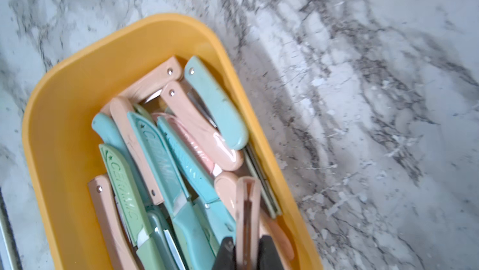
Expressed in the hand's own frame, the displacement to the fruit knife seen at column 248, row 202 is zero centimetres right, three centimetres up and one centimetre back.
